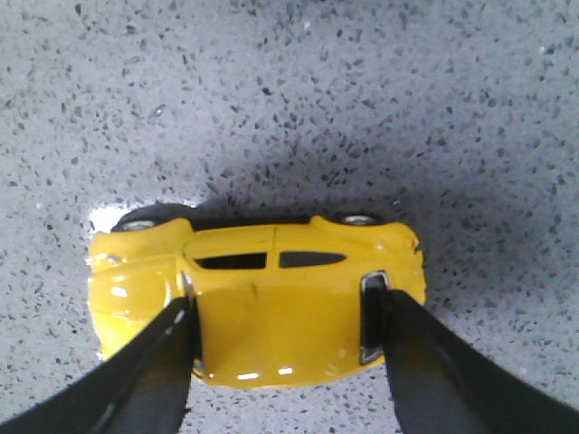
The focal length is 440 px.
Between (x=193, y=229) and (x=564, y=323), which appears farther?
(x=564, y=323)

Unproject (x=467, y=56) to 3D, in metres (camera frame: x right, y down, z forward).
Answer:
(0.055, -0.046, 0.138)

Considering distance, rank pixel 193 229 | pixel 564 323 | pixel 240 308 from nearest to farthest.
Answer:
pixel 240 308
pixel 193 229
pixel 564 323

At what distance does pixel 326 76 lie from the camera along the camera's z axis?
14.0 centimetres

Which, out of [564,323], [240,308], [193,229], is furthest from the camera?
[564,323]

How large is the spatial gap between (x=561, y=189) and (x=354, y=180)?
67mm

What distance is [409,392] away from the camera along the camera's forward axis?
0.316ft

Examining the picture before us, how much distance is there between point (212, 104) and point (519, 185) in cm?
10.3

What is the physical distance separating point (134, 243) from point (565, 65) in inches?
5.53

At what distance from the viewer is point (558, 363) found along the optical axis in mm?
159

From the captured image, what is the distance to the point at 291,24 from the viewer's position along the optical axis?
0.137 m

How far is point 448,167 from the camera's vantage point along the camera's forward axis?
5.71 inches

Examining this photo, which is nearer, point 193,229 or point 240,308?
point 240,308

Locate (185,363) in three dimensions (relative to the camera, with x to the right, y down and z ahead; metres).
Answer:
(-0.023, 0.035, 0.101)

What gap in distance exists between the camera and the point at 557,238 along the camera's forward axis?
0.149m

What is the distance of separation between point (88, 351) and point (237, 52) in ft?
0.380

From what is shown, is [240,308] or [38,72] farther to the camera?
[38,72]

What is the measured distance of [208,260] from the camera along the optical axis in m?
0.119

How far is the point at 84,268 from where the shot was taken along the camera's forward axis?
154mm

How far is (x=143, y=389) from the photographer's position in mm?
77

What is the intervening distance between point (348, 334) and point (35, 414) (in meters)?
0.073

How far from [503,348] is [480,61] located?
9.8 cm

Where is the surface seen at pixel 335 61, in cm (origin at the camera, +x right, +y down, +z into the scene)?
(1.5, -4.5, 13.9)
